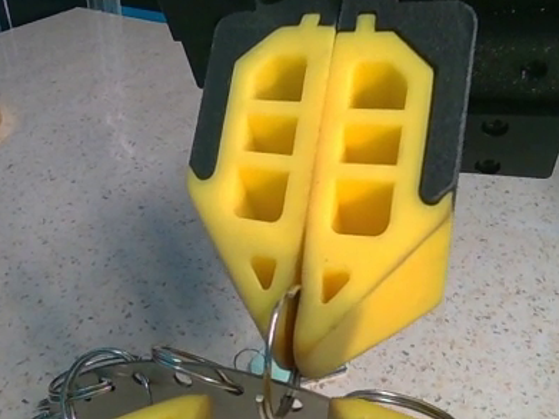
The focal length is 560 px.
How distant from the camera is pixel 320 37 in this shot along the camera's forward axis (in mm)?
111

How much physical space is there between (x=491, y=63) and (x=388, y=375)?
0.195m

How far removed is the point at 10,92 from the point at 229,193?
548 mm

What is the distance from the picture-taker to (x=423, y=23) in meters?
0.107

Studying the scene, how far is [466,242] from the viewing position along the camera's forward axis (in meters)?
0.387

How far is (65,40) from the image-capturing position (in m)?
0.709

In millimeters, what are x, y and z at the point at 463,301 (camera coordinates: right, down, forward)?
(111, 55, 339)

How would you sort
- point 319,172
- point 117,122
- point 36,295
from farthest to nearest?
point 117,122, point 36,295, point 319,172

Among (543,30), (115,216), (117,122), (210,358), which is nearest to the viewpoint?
(543,30)

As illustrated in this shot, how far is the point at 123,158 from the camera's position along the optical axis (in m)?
0.465

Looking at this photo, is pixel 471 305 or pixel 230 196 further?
pixel 471 305

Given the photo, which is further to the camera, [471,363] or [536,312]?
[536,312]

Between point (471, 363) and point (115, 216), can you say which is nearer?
point (471, 363)

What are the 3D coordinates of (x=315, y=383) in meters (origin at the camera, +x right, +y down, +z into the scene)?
(0.018, 0.089, 0.281)

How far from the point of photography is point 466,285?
1.149 feet

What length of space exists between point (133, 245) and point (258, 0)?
27.1 centimetres

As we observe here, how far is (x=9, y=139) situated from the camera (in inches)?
19.04

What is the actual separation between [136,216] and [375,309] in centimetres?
32.1

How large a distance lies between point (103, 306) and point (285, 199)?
0.247 meters

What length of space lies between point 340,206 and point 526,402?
0.228 metres

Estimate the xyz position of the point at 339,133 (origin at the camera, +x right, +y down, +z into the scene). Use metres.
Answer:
(0.011, -0.014, 0.104)

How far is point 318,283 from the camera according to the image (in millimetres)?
97

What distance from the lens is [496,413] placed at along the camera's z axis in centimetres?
27.2
